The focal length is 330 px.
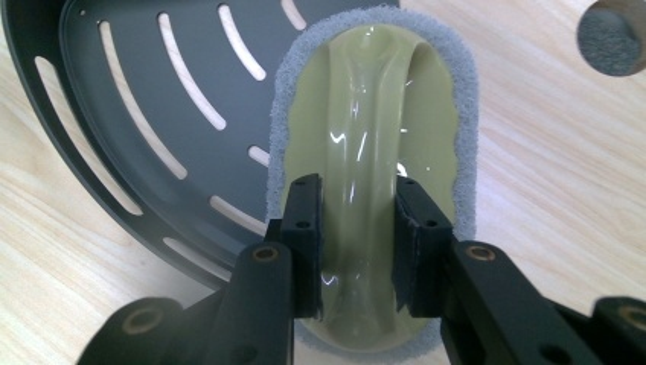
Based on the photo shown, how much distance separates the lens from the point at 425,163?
12.8 centimetres

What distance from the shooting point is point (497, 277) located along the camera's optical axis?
0.064 metres

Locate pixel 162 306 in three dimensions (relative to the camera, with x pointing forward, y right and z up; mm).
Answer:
(61, -30, -23)

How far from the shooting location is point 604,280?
0.648 feet

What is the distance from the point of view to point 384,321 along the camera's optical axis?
0.097 m

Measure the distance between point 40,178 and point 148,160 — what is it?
0.079m

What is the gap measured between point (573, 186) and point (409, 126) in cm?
14.2

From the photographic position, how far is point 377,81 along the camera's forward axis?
0.095m

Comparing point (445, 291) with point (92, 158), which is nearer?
point (445, 291)

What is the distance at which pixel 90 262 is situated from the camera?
0.720ft

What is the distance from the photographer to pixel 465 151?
0.422 ft

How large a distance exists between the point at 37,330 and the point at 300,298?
24.5cm

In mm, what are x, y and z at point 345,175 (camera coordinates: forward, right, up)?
(95, 6, 2)

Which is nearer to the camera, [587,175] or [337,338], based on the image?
[337,338]

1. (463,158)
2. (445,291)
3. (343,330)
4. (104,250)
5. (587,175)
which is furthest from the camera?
(104,250)

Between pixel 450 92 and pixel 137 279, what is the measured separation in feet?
0.710

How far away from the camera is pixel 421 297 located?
0.266ft

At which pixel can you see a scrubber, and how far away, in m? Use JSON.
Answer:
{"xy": [374, 137], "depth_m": 0.094}
